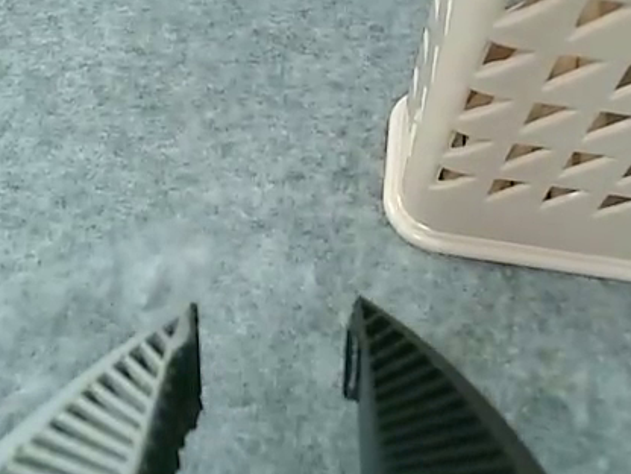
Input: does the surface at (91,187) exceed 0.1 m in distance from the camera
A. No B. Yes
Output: B
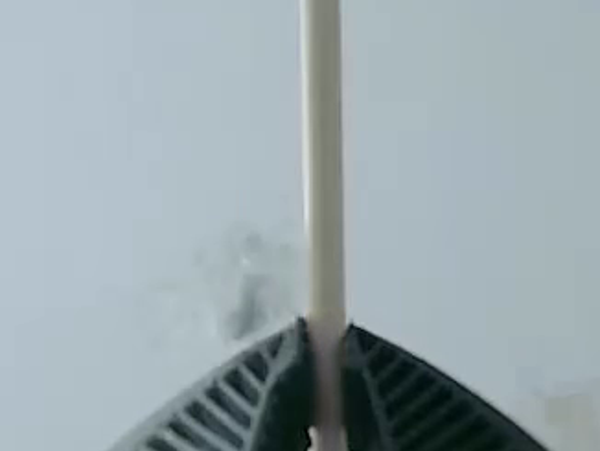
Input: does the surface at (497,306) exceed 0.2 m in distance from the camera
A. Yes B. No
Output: A
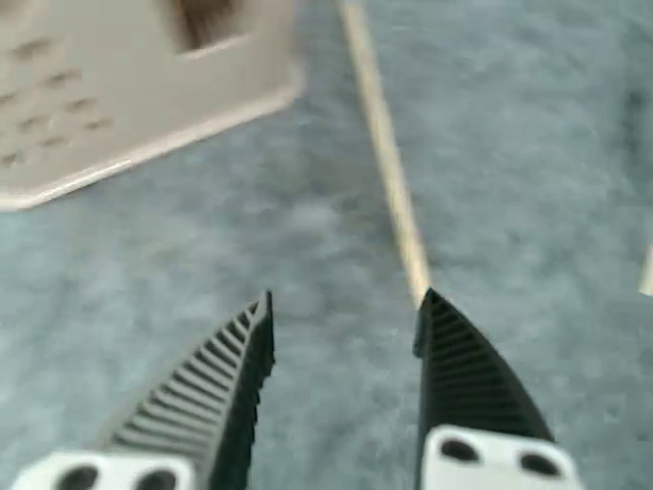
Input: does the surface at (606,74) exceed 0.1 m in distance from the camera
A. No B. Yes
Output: B
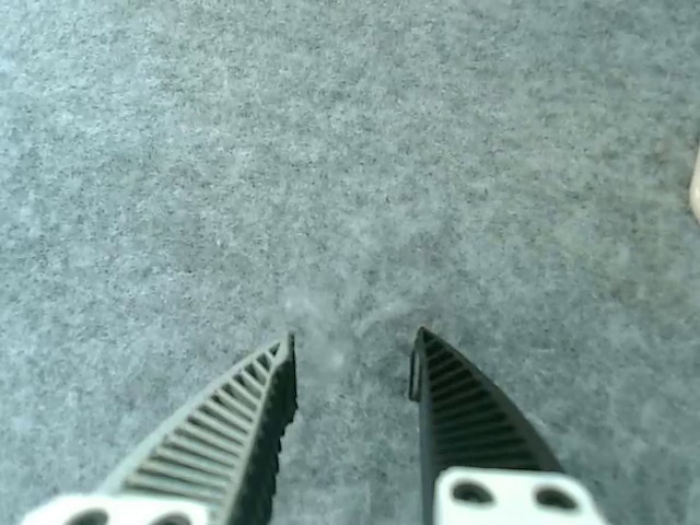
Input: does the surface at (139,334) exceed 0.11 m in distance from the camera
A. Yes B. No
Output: A
